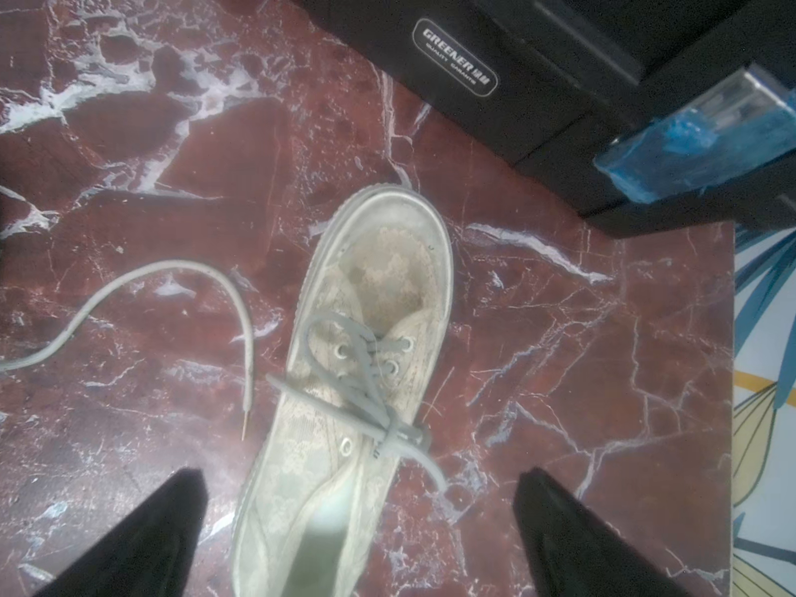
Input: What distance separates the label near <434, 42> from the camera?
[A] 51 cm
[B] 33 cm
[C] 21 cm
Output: C
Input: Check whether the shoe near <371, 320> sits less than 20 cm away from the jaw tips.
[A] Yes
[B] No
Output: A
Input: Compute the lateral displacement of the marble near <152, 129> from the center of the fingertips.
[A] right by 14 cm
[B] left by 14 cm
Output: B
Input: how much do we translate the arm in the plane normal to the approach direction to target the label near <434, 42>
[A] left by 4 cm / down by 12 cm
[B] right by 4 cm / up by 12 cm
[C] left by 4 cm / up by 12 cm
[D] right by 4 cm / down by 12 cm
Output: B
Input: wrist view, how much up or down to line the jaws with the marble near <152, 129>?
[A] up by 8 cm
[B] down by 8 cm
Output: A
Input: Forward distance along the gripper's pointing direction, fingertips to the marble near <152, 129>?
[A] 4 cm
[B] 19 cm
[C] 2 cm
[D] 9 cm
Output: B
